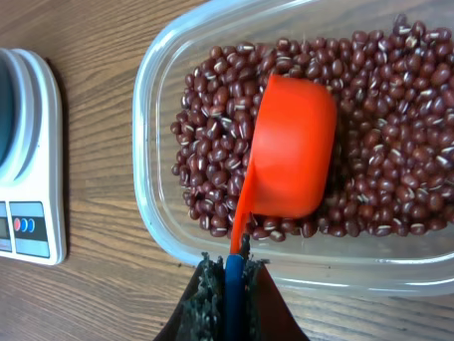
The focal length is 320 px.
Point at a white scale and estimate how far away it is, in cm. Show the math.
Pixel: (18, 192)
Endpoints: (14, 50), (22, 260)
Size in the image = √((22 − 14)² + (260 − 50)²) = 210 px
Actual size ≈ 21.0 cm
Depth = focal length × actual size ÷ size in the image = 320 × 21.0 ÷ 210 = 32.0 cm
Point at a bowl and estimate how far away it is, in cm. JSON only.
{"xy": [323, 260], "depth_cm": 18.3}
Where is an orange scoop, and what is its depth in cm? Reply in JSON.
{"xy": [292, 145], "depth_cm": 11.9}
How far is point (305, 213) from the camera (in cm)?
13.1
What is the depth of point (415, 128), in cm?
13.1
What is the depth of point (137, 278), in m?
0.26
